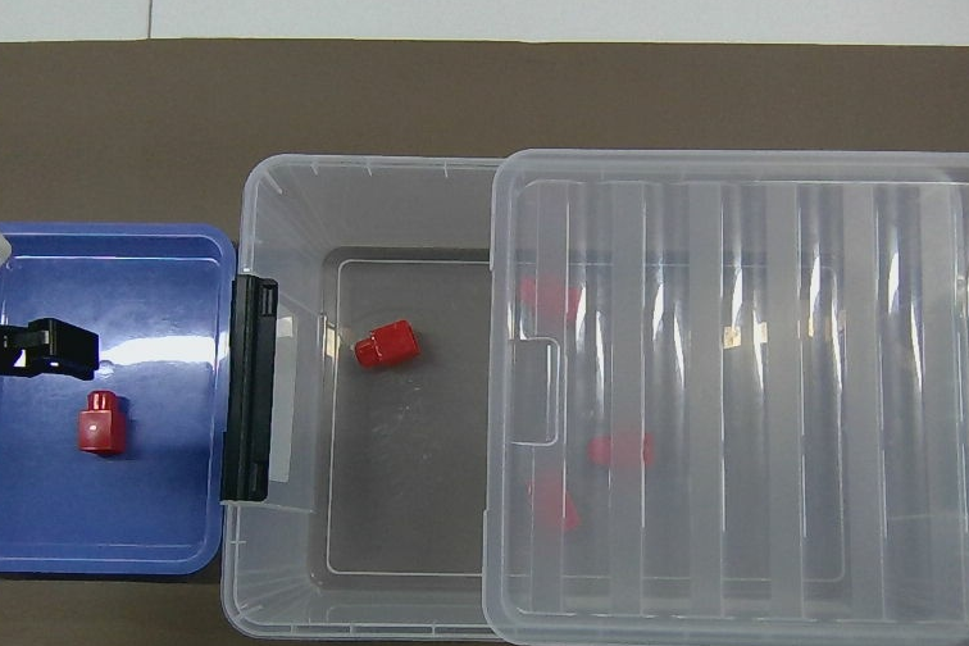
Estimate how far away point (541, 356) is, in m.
0.735
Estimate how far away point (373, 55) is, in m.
0.891
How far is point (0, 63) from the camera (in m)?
0.902
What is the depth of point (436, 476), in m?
0.850
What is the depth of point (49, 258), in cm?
87.2
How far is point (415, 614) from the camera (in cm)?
83.9
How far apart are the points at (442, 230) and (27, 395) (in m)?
0.434
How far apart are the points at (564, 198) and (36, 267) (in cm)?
54.6
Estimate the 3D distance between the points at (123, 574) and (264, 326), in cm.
30.7
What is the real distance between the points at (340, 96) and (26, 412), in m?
0.438
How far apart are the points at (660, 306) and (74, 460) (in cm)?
57.8
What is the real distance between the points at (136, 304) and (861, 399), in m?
0.677
